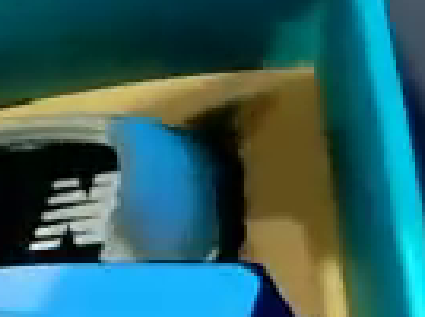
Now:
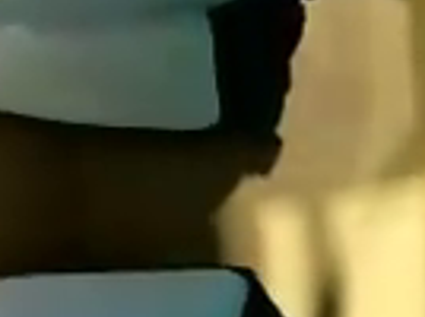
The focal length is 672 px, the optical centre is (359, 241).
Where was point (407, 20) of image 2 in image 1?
[302, 231]
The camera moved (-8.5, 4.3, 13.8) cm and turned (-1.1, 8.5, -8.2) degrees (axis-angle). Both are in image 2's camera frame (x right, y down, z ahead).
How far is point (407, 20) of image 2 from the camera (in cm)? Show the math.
Match in image 1: (302, 231)
Lens distortion: too large to triangulate
Estimated depth ≈ 17.3 cm
